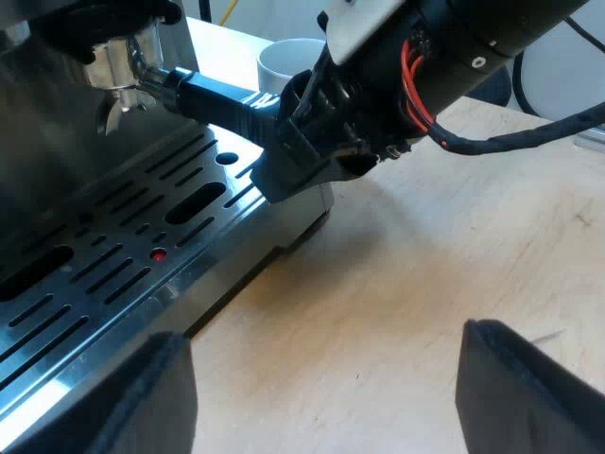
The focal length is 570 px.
Is it more than 600 mm from the camera to the steel espresso machine at pixel (112, 246)? (Y/N) N
distance camera the metal holder at pixel (132, 76)
Answer in a sentence. It's 335 mm away.
Give me the depth of the point at (56, 298). Tell me briefly. Looks like 344 mm.
